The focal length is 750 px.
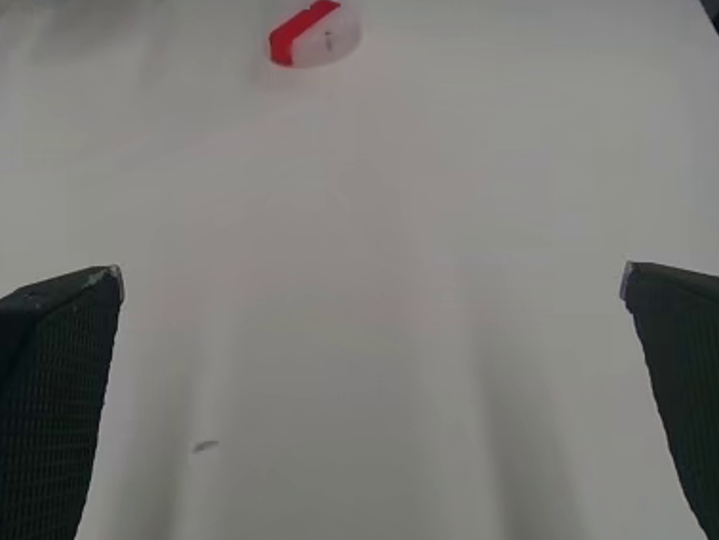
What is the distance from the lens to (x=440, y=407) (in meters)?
0.187

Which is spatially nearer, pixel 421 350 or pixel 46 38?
pixel 421 350

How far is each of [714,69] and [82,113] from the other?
242 mm

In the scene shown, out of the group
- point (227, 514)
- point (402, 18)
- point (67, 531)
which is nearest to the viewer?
point (67, 531)

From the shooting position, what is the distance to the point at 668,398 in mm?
96

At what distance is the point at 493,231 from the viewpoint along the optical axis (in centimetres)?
22.6

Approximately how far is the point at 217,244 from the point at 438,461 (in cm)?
9.9

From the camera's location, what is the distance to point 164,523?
0.173 meters

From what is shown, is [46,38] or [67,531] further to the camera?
[46,38]

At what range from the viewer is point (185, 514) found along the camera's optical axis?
17.4 cm

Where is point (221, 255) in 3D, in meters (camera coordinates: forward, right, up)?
(0.230, -0.043, 0.004)

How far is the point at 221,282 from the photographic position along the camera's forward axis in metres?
0.222

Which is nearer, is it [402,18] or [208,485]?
[208,485]

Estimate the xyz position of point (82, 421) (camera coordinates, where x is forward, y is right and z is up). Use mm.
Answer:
(85, -32, -17)

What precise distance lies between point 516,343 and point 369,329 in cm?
3.8

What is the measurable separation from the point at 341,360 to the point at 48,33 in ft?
0.801

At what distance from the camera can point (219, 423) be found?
0.621 feet

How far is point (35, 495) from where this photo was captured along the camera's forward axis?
0.070 m

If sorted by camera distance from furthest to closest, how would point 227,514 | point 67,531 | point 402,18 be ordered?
1. point 402,18
2. point 227,514
3. point 67,531

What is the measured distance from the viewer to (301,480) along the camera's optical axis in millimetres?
177

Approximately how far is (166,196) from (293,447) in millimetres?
109

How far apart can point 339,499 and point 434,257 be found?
7.8 cm

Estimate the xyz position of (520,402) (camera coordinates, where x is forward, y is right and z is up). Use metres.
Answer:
(0.186, 0.038, -0.032)
